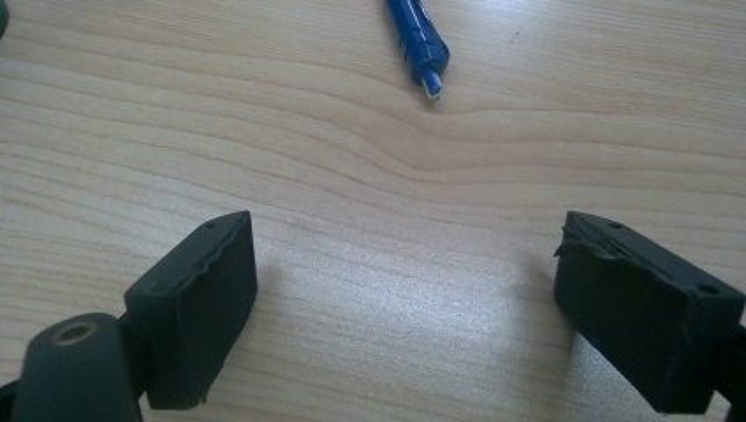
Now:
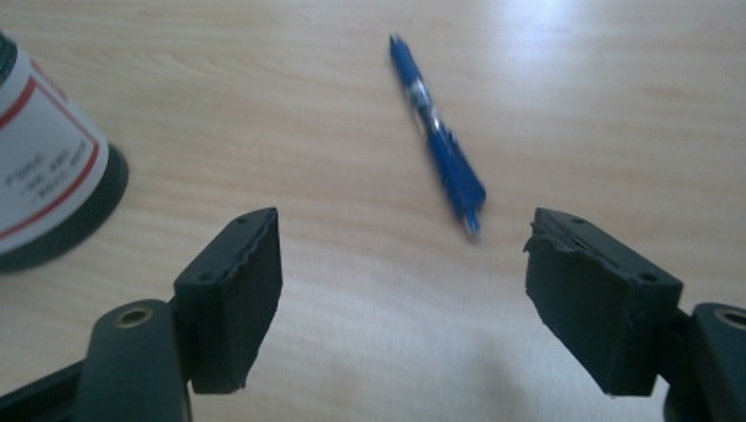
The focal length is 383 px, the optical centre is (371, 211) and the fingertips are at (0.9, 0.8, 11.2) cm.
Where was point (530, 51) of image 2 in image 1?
out of view
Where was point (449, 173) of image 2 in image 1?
[408, 29]
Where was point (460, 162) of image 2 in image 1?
[423, 25]
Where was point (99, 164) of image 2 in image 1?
out of view
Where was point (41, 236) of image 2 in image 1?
out of view
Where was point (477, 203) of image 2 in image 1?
[438, 65]
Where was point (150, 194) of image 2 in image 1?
[37, 42]
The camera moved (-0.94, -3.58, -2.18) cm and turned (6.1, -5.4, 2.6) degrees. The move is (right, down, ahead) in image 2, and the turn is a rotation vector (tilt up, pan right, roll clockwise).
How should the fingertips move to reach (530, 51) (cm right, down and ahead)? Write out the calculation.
In image 1: out of view, so can't triangulate
Depth ≈ 22.1 cm
Right of the camera = (x − centre x) × depth / focal length = (530 − 371) × 22.1 / 383 = 9.2 cm
Down from the camera = (y − centre y) × depth / focal length = (51 − 211) × 22.1 / 383 = -9.2 cm
From the fingertips = (right, down, depth) − fingertips = (9.2, -9.2, 22.1) − (0.9, 0.8, 11.2) = (8.3, -10.0, 10.9) cm
Is that point where the fingertips would close? no
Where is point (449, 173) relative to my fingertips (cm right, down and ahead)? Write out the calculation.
In image 1: (408, 29)
Lens distortion: small
With the camera's turn undone = (408, 29) rotated by (-6.1, 5.4, -2.6) degrees = (435, 73)
Disparity in y = 73 − 173 = -100 px
Pixels from centre = 73 − 211 = -138 px
Depth = (focal length × move down − pixels from centre × move ahead) / disparity = (383 × (-3.58) − (-138) × (-2.18)) / (-100) = (-1371.14 − 300.84) / (-100) = -1671.98 / (-100) = 16.7 cm
Right of the camera = (x − centre x) × depth / focal length = (449 − 371) × 16.7 / 383 = 3.4 cm
Down from the camera = (y − centre y) × depth / focal length = (173 − 211) × 16.7 / 383 = -1.7 cm
From the fingertips = (right, down, depth) − fingertips = (3.4, -1.7, 16.7) − (0.9, 0.8, 11.2) = (2.5, -2.5, 5.5) cm
Is that point where the fingertips would close? no
